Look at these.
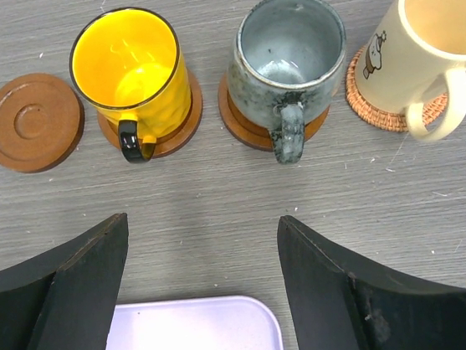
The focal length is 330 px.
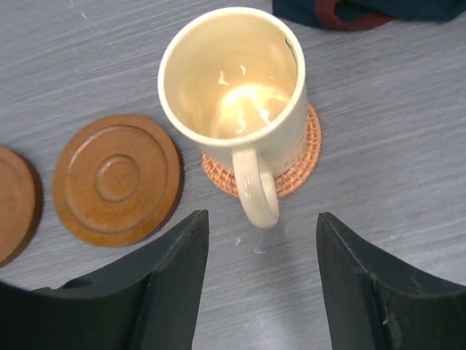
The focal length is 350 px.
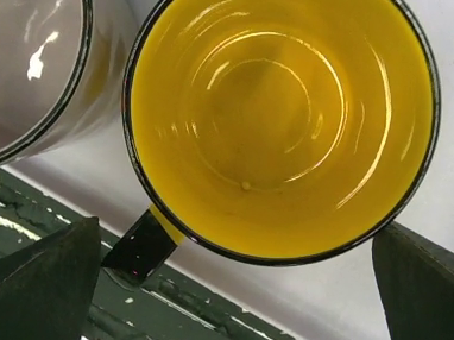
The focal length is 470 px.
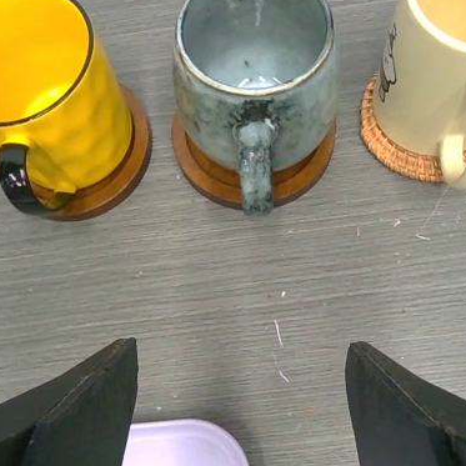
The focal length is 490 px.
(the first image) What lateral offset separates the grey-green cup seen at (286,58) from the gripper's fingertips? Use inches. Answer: 3.1 in to the right
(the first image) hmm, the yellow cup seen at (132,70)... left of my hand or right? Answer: Left
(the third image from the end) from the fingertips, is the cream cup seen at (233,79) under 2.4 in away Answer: No
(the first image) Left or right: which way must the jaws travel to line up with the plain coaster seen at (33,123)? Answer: Left
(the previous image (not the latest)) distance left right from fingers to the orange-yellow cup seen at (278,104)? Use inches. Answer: 0.6 in to the right
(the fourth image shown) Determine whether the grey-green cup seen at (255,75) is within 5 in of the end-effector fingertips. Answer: No
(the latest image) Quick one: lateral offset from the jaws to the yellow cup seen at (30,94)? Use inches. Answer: 5.6 in to the left
